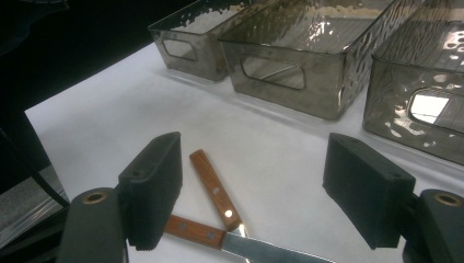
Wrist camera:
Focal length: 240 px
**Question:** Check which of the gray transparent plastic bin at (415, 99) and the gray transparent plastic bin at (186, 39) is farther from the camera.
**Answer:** The gray transparent plastic bin at (186, 39) sits farther back.

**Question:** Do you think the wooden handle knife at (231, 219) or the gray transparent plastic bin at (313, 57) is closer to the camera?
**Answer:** The wooden handle knife is closer to the camera.

